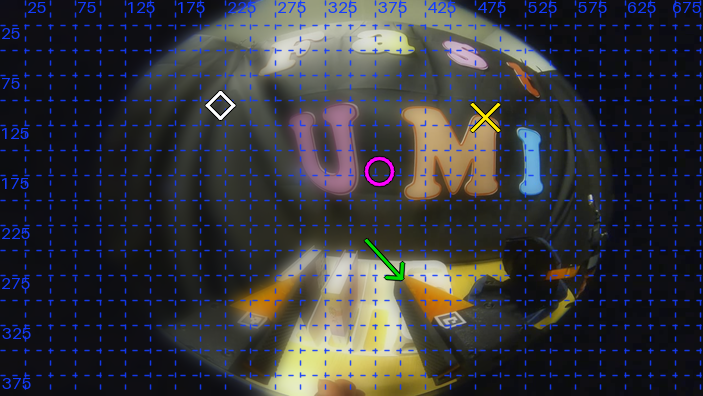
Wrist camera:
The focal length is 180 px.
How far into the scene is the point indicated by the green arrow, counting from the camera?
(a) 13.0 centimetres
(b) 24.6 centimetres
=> (a)
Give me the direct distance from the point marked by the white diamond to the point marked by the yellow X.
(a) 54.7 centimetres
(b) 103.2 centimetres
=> (b)
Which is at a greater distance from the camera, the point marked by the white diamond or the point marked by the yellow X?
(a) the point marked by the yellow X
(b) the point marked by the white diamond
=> (b)
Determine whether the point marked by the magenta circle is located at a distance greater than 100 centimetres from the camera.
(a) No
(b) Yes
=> (a)
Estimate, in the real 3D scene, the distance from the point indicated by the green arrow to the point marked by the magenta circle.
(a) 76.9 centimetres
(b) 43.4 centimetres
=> (b)
